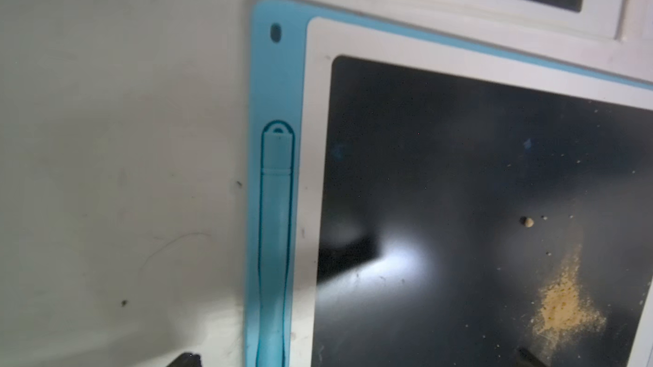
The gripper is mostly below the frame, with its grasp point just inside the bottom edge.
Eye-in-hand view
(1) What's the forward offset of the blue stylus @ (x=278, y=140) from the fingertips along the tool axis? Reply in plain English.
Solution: The along-axis distance from the fingertips to the blue stylus @ (x=278, y=140) works out to 3.5 centimeters.
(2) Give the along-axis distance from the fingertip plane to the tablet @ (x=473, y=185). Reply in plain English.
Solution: The tablet @ (x=473, y=185) lies ahead of the gripper tips, along the gripper axis, by 5.9 centimeters.
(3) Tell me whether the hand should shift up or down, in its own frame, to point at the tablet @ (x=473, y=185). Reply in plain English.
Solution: In the gripper's own frame, the vertical direction toward the tablet @ (x=473, y=185) is up.
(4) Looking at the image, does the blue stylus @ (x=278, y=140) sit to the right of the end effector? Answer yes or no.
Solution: no
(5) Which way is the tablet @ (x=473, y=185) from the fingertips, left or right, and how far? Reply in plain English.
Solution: The left/right gap between the gripper fingers and the tablet @ (x=473, y=185) measures 5.1 centimeters right.
